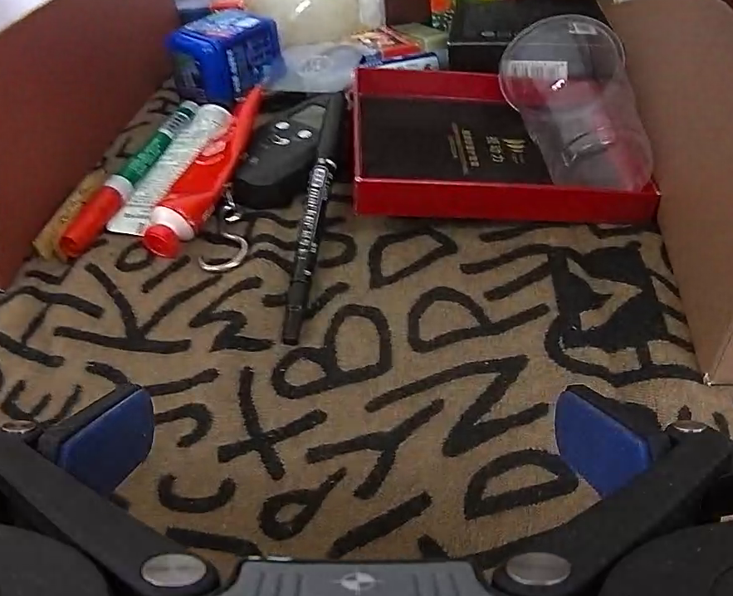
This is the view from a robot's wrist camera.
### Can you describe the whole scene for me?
A two-fingered gripper with blue pads reaches over a brown cloth covered in black lettering, with cardboard-like walls on either side. Farther back are markers, a red tube, a black key fob with a metal hook, and a shallow red box holding a dark insert and a see-through cup. More items, including a blue container, are crowded together behind them.

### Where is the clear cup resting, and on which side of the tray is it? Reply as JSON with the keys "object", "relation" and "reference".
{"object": "clear cup", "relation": "resting in, at the right side", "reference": "red tray"}

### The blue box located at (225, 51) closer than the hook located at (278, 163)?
No

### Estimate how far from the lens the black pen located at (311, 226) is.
25.8 centimetres

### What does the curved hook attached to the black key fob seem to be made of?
It seems to be made of shiny, silver-coloured metal.

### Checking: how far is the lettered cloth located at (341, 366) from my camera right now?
22.6 centimetres

